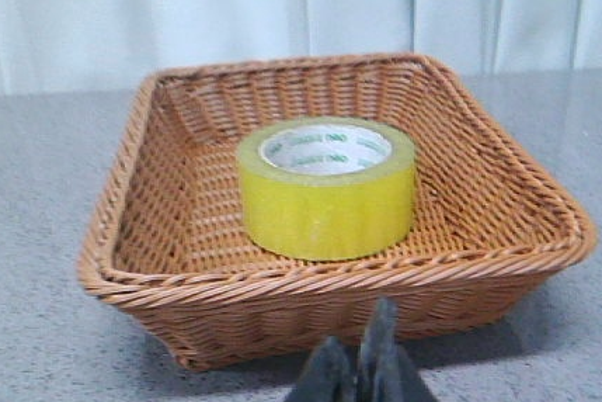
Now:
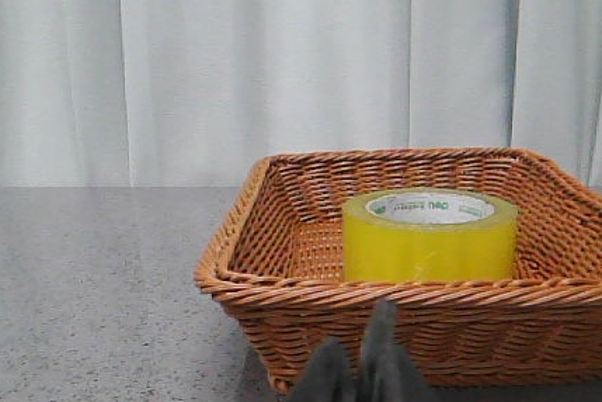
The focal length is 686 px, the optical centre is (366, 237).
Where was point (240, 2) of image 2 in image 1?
out of view
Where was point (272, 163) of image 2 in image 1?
[160, 81]
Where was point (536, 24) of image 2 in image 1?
out of view
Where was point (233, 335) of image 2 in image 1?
hidden
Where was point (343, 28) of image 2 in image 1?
out of view
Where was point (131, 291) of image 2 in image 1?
[18, 244]
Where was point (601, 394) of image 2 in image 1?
[491, 341]
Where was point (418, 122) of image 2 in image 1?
[318, 13]
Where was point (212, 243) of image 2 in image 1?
[93, 217]
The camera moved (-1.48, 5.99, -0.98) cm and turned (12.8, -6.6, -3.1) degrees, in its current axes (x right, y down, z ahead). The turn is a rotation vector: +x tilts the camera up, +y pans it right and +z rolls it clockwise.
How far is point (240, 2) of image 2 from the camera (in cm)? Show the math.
In image 1: out of view, so can't triangulate
Depth: about 72.9 cm
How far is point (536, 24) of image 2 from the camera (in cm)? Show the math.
In image 1: out of view, so can't triangulate
Depth: about 73.3 cm
